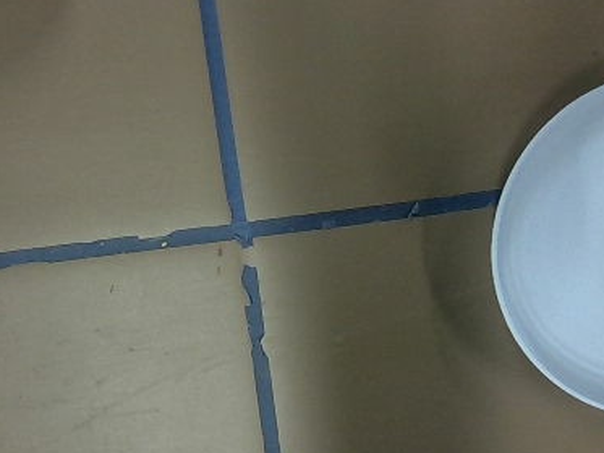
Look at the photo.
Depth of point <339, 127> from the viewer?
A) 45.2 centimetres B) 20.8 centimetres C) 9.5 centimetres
A)
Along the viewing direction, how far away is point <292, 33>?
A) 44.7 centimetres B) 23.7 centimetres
A)
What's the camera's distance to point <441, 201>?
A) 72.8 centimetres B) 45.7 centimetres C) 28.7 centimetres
B)
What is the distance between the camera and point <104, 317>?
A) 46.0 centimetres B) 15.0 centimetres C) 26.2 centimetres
A)
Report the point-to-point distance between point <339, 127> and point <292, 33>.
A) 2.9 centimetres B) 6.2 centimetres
B)
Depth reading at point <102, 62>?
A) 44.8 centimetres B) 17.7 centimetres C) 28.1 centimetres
A)
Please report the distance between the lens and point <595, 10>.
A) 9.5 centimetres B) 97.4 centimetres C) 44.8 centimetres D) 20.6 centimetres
C)
